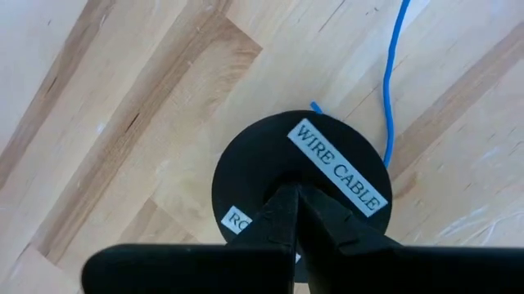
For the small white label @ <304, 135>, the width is 0.011 metres.
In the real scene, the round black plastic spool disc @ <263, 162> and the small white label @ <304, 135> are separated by 0.022 metres, point to point.
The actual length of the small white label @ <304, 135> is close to 0.051 metres.
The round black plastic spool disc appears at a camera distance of 0.120 metres.
